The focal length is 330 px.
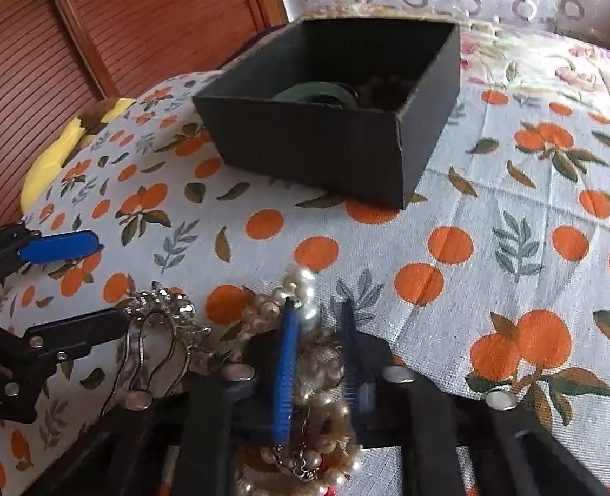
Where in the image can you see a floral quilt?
[547, 52]

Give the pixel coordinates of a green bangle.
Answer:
(315,93)

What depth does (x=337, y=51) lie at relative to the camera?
0.736 feet

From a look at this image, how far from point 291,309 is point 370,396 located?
0.044 m

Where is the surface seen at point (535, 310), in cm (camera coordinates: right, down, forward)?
(9.4, 2.7, 11.2)

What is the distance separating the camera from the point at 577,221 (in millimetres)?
126

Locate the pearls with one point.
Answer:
(309, 403)

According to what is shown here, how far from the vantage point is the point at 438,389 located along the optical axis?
71mm

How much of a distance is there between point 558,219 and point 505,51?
947 millimetres

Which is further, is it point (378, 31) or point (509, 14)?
point (509, 14)

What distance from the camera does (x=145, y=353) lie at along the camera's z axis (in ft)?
0.481

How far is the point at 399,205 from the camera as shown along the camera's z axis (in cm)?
15.4

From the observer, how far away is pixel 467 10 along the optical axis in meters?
1.354

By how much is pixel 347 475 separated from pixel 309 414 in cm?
2.7

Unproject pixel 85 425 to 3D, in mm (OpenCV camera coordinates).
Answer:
(-115, 95, 128)

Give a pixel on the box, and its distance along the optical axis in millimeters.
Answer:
(336, 133), 137 millimeters

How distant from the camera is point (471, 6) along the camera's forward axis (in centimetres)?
132.2

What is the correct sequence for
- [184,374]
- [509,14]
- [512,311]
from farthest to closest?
[509,14], [184,374], [512,311]

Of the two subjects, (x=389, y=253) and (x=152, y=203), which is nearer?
(x=389, y=253)

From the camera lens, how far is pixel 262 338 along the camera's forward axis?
96 millimetres

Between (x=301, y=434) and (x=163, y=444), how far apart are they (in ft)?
0.179
